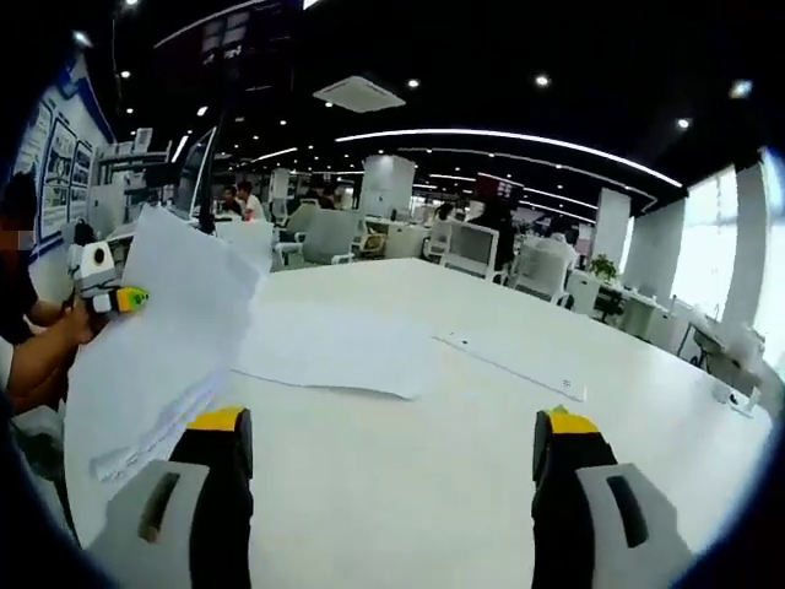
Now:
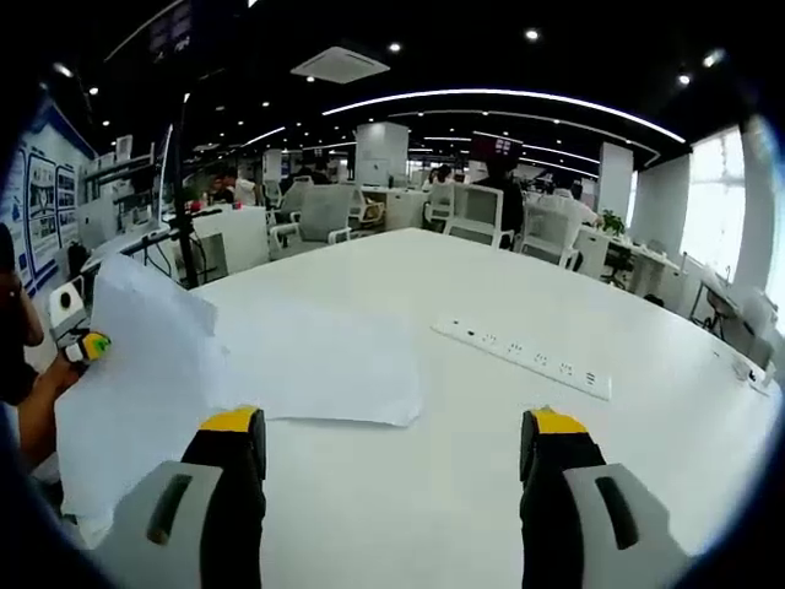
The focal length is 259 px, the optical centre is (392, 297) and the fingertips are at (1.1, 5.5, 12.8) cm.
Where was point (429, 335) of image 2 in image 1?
[431, 342]
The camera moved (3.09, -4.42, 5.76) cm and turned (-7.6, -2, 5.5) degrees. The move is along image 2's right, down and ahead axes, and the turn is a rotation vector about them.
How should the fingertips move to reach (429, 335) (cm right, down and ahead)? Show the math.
Same point in image 1: (431, 342)
Lens distortion: small
Corrected for the turn = (431, 342) rotated by (7.6, 2, -5.5) degrees = (442, 303)
Disparity in y = 303 - 335 = -32 px
Pixels from centre = 303 - 297 = 6 px
Depth = (focal length × move down - pixels from centre × move ahead) / disparity = (259 × (-4.42) - 6 × 5.76) / (-32) = (-1144.78 - 34.56) / (-32) = -1179.34 / (-32) = 36.9 cm
Right of the camera = (x - centre x) × depth / focal length = (429 - 392) × 36.9 / 259 = 5.3 cm
Down from the camera = (y - centre y) × depth / focal length = (335 - 297) × 36.9 / 259 = 5.4 cm
Offset = (right, down, depth) - fingertips = (5.3, 5.4, 36.9) - (1.1, 5.5, 12.8) = (4.2, -0.1, 24.1) cm
If I closed now, would that point be between the fingertips? no
